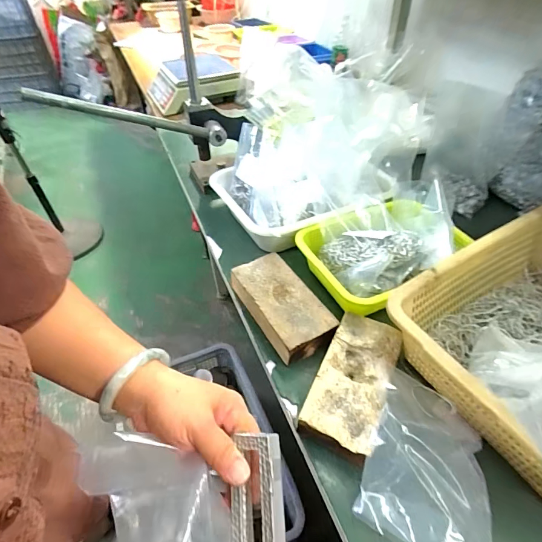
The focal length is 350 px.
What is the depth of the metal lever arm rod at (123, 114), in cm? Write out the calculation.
Edge pixels: (21, 87), (227, 138)
Real span: about 40.8 cm
Apparent span = sqrt((227 - 21)^2 + (138 - 87)^2) = 212 px
Depth = focal length * real span / apparent span = 350 * 40.8 / 212 = 67.4 cm
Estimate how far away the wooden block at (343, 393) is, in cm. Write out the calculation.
Edge pixels: (372, 318), (331, 441)
Real span: about 16.9 cm
Apparent span = sqrt((372 - 331)^2 + (441 - 318)^2) = 130 px
Depth = focal length * real span / apparent span = 350 * 16.9 / 130 = 45.5 cm
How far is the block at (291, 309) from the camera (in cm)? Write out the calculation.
Edge pixels: (251, 261), (314, 353)
Real span: about 17.4 cm
Apparent span = sqrt((314 - 251)^2 + (353 - 261)^2) = 112 px
Depth = focal length * real span / apparent span = 350 * 17.4 / 112 = 54.4 cm
